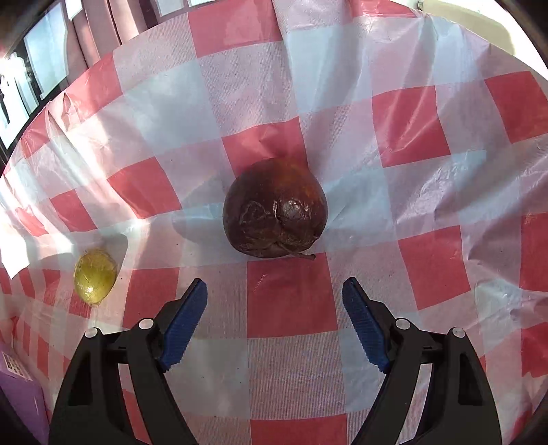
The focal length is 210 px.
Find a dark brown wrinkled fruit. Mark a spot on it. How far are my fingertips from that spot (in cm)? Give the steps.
Where the fingertips would meet: at (276, 285), depth ≈ 12.9 cm
Dark brown wrinkled fruit: at (274, 211), depth ≈ 10.5 cm
Ahead = object depth - fingertip depth = 10.5 - 12.9 = -2.4 cm
Right of the fingertips ≈ -0.1 cm
Down from the fingertips ≈ -4.5 cm
Total distance = √(ahead² + right² + down²) = √((-2.4)² + (-0.1)² + (-4.5)²) = 5.1 cm
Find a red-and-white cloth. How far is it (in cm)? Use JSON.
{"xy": [419, 127], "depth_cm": 11.0}
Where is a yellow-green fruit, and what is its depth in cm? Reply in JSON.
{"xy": [96, 268], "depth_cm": 14.4}
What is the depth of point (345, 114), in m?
0.117
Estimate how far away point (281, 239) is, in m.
0.116
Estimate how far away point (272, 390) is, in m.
0.097
